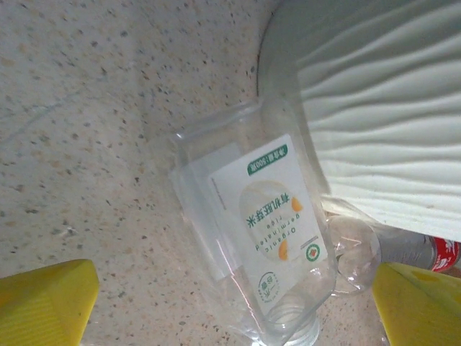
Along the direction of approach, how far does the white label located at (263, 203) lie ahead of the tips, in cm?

6 cm

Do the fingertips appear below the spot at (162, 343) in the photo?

no

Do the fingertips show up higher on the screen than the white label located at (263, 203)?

no

